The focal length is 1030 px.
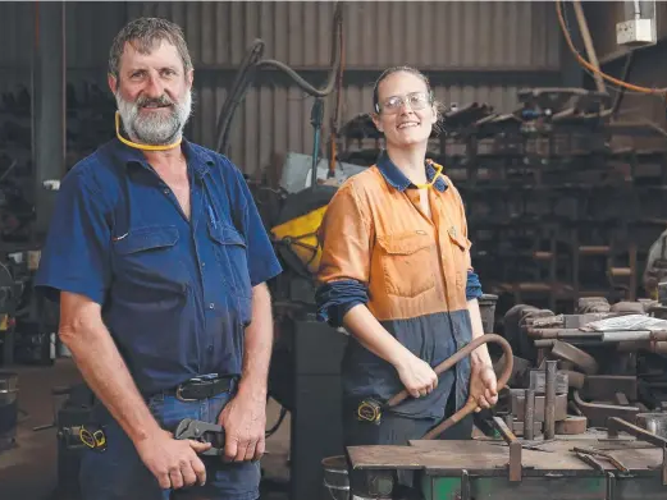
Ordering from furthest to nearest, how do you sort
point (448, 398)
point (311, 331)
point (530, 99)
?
point (530, 99) > point (311, 331) > point (448, 398)

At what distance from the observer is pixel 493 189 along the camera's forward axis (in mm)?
7351

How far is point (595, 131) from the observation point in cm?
701

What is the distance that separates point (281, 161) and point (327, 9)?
5.32 feet

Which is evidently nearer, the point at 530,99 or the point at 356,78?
the point at 530,99

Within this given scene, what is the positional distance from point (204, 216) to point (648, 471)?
975 mm

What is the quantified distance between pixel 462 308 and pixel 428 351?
0.15m

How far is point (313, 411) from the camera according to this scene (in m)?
3.59

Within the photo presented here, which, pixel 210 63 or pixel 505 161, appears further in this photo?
pixel 210 63

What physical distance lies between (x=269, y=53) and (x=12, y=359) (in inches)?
149

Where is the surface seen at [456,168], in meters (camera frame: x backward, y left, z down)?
(-7.59, -0.90, -0.60)

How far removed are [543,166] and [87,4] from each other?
4858mm

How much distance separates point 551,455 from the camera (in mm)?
2110

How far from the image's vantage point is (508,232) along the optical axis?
7.67 metres

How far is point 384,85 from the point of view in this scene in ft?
8.03

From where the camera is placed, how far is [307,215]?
4.17m

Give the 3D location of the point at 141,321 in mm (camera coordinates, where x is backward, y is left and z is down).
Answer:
(-1797, 335, 125)

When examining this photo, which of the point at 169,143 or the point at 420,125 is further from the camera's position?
the point at 420,125

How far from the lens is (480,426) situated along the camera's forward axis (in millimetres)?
2719

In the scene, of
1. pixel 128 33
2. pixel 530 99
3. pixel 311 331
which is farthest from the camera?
pixel 530 99

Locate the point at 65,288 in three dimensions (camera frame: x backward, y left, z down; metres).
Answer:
(-1.76, 0.46, 0.07)

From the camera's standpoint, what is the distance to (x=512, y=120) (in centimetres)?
704

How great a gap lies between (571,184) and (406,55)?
3.15 meters
